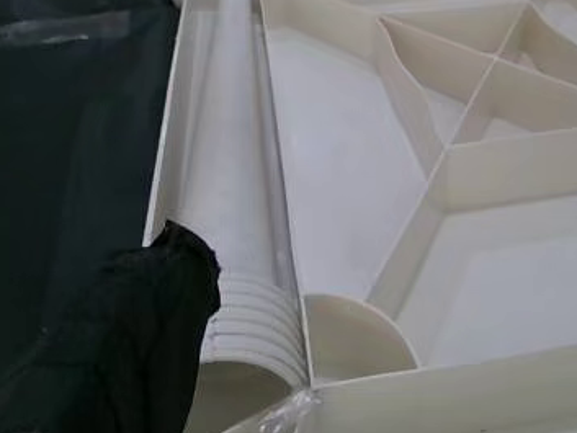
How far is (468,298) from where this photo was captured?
9.24 inches

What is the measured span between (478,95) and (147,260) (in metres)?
0.259

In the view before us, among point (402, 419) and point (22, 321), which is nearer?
point (402, 419)

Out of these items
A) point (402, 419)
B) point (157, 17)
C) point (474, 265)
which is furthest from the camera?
point (157, 17)

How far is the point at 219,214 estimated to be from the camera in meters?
0.239

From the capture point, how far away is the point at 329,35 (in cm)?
43.6

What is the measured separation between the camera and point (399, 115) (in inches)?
13.33

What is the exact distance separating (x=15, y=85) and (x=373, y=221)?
270 millimetres

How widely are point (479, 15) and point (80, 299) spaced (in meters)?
0.370

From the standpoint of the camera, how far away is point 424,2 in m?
0.482

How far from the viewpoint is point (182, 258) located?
94mm

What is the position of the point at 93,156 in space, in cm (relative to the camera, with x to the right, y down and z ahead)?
(-9.6, -3.1, 34.8)

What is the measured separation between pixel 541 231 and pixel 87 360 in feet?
0.739

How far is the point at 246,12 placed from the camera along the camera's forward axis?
0.452 metres

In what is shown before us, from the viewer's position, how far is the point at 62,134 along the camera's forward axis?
37.0 centimetres

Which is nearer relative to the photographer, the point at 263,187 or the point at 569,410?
the point at 569,410

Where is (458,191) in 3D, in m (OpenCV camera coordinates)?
(0.072, -0.010, 0.275)

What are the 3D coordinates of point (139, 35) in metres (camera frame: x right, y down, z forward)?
(-0.103, -0.127, 0.477)

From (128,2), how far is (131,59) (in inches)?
4.77

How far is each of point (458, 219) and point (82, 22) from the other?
1.173ft

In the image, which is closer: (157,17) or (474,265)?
(474,265)

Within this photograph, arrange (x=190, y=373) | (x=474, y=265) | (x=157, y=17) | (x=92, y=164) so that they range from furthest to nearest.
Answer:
1. (x=157, y=17)
2. (x=92, y=164)
3. (x=474, y=265)
4. (x=190, y=373)

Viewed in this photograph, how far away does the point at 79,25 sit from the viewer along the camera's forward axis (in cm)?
50.4
